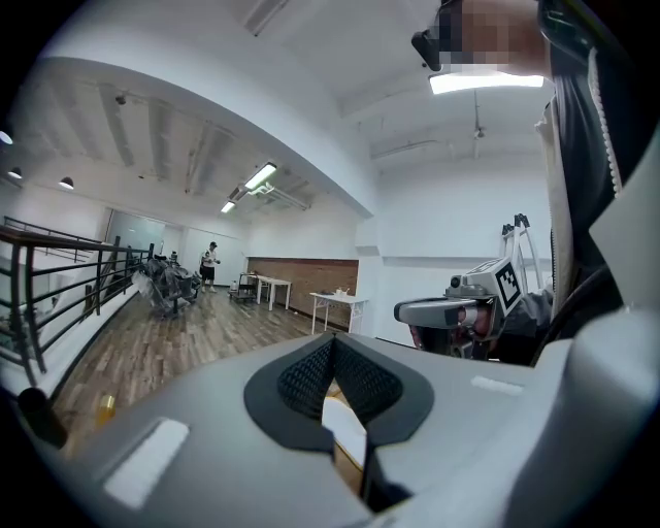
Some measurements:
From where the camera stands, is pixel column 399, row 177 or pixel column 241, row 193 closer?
I'd say pixel column 399, row 177.
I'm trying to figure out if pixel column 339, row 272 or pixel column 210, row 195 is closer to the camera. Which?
Should be pixel column 339, row 272.
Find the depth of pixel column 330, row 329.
About 9.5 ft from the camera.
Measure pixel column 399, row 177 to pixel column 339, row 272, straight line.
Approximately 7.1 ft.
